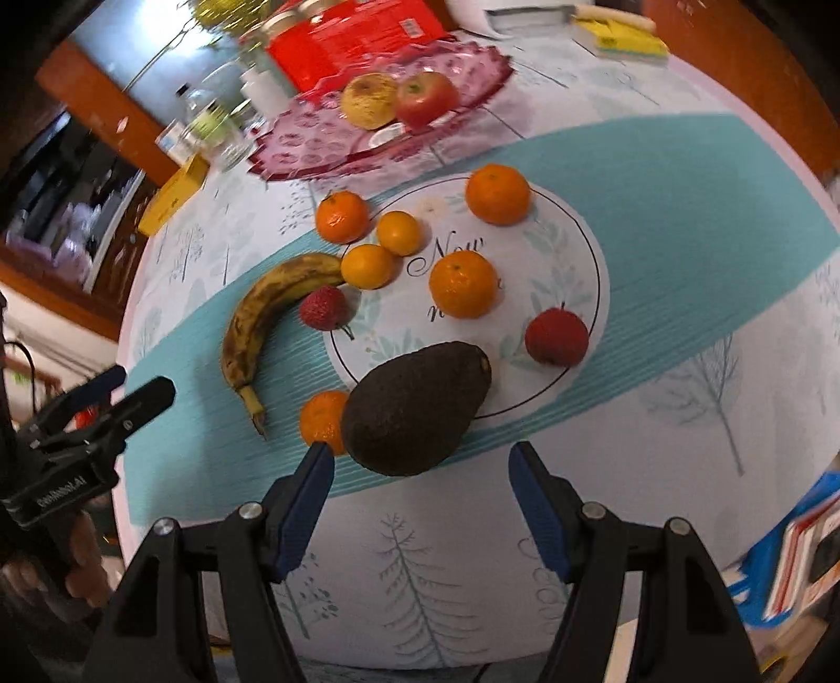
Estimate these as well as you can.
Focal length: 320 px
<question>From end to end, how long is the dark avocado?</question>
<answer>3.1 inches</answer>
